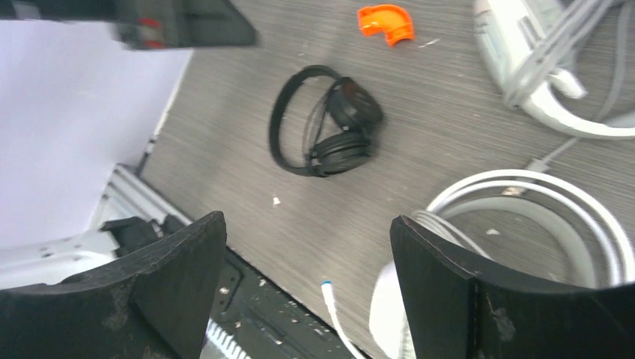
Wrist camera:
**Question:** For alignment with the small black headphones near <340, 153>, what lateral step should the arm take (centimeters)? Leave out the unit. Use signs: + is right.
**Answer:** 3.4

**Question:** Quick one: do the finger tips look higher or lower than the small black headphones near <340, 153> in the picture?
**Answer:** lower

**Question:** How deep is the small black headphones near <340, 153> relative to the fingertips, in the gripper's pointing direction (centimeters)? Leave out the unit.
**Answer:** 18.2

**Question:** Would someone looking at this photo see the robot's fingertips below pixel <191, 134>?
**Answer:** yes

